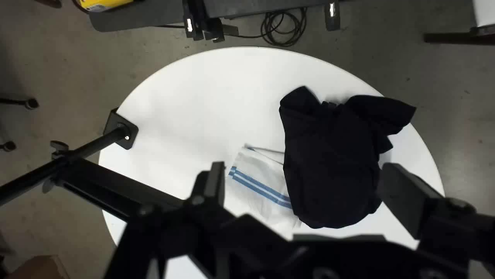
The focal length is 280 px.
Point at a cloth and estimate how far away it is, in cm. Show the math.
Position in the image: (333, 166)
Endpoints: (332, 228), (348, 98)
Apparent size = √((348 − 332)² + (228 − 98)²) = 131 px
Real size ≈ 27.6 cm
Depth = focal length × real size / apparent size = 280 × 27.6 / 131 = 59.0 cm
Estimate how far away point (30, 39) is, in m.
1.620
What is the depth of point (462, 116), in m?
1.225
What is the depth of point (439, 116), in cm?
124.6
